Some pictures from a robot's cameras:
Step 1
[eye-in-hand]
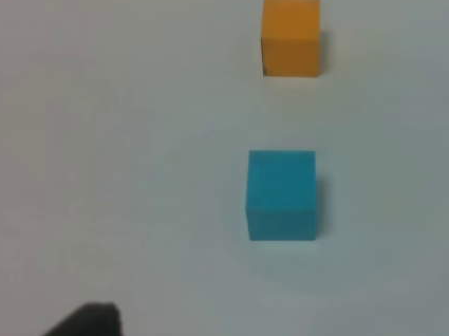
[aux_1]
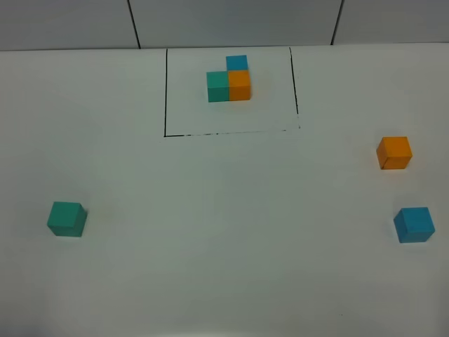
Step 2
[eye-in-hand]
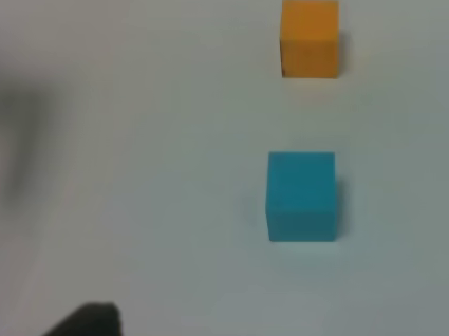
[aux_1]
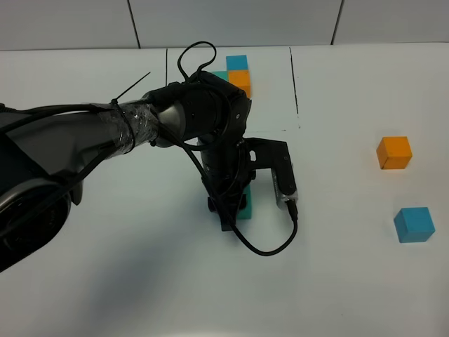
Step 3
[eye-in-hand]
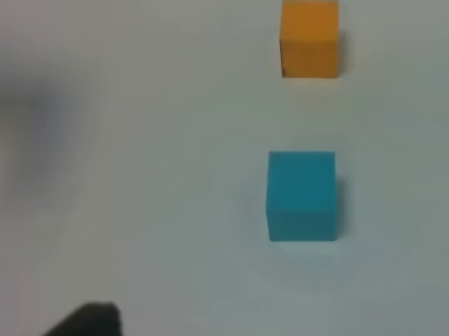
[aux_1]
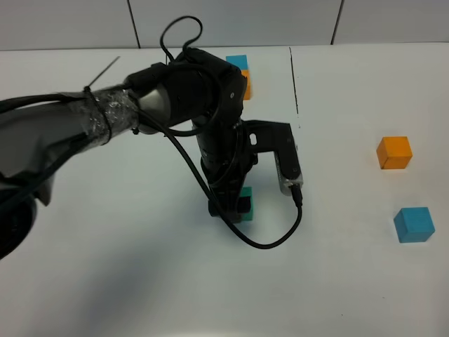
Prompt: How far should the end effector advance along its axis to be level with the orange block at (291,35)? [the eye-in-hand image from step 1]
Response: ~35.4 cm

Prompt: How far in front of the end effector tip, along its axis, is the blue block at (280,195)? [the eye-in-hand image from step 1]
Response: ~24.0 cm

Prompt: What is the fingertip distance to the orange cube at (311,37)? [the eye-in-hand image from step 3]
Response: ~35.4 cm

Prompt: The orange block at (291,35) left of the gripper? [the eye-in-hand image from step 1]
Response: Yes

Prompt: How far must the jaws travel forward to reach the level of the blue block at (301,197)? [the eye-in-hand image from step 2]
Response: ~23.9 cm

